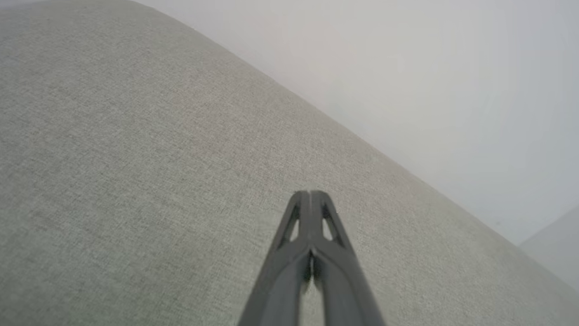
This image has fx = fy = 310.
> Relative to the camera, is the surface at (188, 30) nearer than the surface at (21, 213)?
no
> the depth at the surface at (226, 142)? Measure in centimetres. A rough figure will do. Tell me briefly.
Around 27 cm.
> How far back from the lens is the surface at (289, 142)? Measure in centimetres. A rough figure will do. Answer in a sentence.
That's 32 cm.
